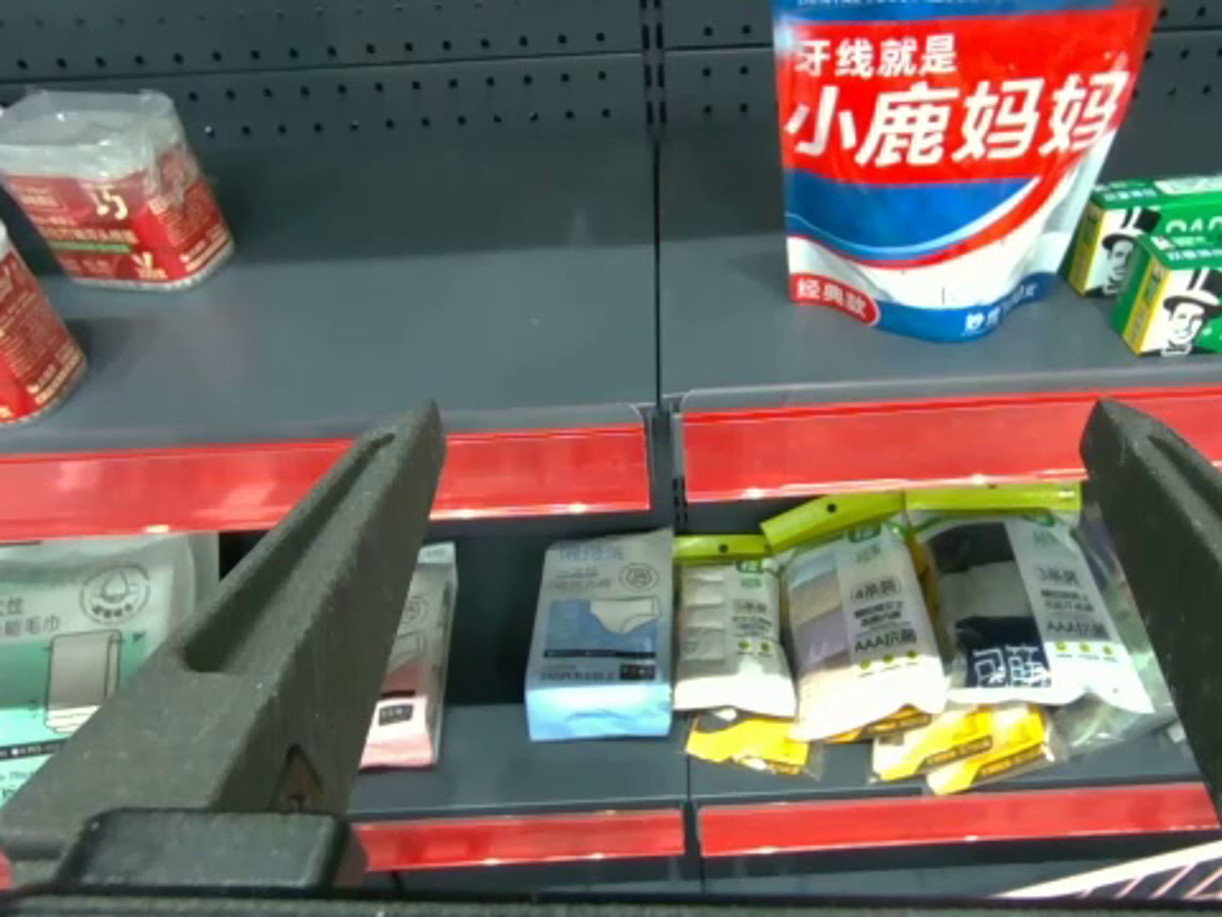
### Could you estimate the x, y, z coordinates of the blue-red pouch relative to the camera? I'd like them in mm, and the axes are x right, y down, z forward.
(94, -135, 327)

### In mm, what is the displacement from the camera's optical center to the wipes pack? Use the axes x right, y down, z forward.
(-84, 166, 716)

